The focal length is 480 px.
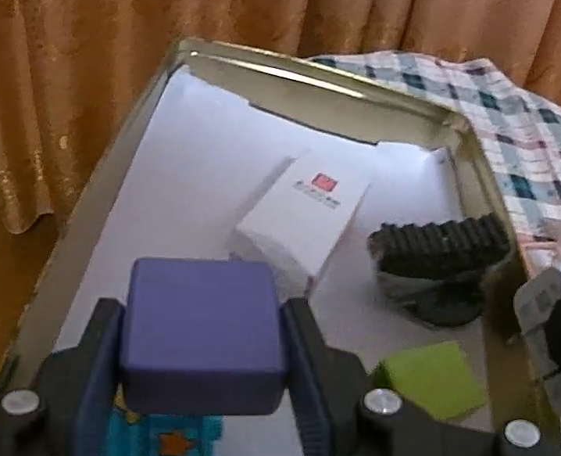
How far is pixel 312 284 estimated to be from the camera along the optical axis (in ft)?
0.656

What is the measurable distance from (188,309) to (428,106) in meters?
0.240

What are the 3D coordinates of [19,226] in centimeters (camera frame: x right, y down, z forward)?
(-51.2, 0.3, 84.2)

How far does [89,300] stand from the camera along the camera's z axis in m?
0.184

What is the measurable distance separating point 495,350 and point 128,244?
18.1 cm

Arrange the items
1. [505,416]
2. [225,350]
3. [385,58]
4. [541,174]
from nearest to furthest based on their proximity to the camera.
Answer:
1. [225,350]
2. [505,416]
3. [541,174]
4. [385,58]

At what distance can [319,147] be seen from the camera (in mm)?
300

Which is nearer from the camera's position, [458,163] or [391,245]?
[391,245]

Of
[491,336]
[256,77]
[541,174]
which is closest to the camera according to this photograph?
[491,336]

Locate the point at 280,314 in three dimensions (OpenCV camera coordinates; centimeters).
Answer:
(0.0, 2.1, 11.5)

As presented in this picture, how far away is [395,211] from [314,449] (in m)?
0.207

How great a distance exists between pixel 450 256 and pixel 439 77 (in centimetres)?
27.0

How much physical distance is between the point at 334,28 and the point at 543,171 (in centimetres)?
34.5

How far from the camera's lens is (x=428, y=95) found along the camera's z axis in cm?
38.5

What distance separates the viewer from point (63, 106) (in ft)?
2.138

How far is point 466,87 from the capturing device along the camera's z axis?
0.411 meters

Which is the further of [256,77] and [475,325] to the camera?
[256,77]

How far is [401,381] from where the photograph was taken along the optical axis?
165 mm

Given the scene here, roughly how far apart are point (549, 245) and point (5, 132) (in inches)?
30.82

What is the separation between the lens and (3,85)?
0.640 m

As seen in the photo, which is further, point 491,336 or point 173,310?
point 491,336

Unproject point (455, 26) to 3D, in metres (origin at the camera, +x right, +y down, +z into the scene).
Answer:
(0.236, -0.252, 0.554)

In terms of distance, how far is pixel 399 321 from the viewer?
223 millimetres
